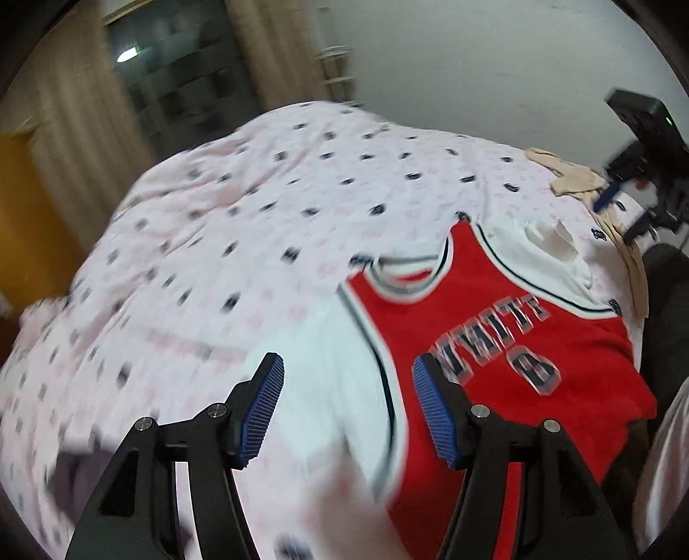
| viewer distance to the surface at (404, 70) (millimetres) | 1290 |
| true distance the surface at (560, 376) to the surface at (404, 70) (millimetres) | 1937 |
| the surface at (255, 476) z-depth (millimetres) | 188 |
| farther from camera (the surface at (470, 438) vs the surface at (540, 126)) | surface at (540, 126) |
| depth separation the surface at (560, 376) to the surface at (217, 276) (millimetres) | 257 |
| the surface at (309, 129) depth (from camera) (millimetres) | 678 |
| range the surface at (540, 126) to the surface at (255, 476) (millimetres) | 1664 |
